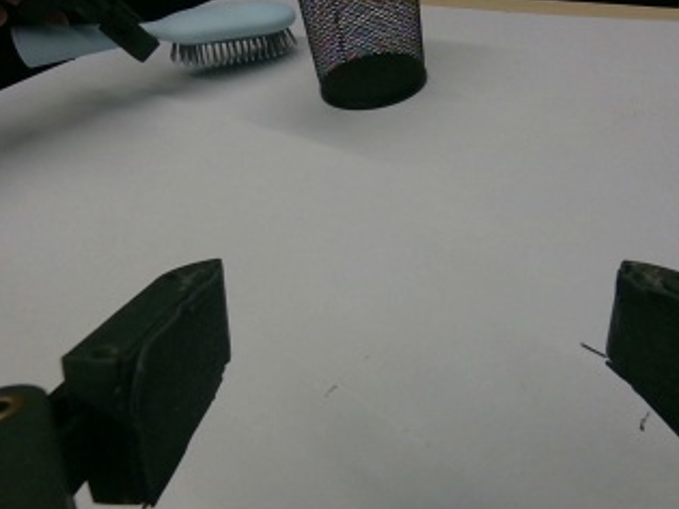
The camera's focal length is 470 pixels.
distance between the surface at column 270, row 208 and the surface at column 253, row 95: 15.8 centimetres
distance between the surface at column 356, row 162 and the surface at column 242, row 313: 12.2 centimetres
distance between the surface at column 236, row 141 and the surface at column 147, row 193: 7.0 centimetres
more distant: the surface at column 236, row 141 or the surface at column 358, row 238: the surface at column 236, row 141
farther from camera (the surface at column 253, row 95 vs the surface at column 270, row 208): the surface at column 253, row 95
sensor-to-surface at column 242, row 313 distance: 22.0 centimetres
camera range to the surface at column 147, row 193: 31.2 centimetres
